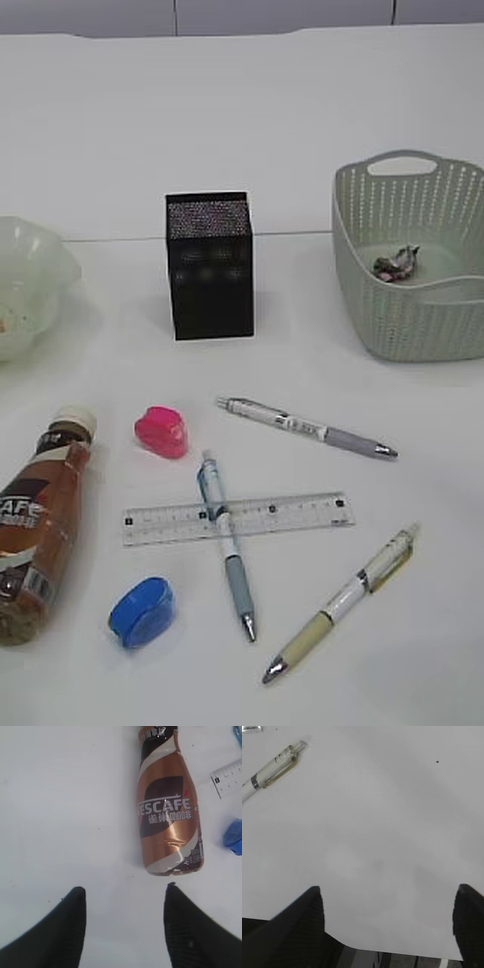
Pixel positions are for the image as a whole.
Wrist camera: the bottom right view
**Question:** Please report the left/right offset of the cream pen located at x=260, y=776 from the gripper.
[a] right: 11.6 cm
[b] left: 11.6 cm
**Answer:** [b]

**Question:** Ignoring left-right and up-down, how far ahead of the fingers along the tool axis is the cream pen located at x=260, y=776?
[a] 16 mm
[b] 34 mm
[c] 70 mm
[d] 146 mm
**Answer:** [d]

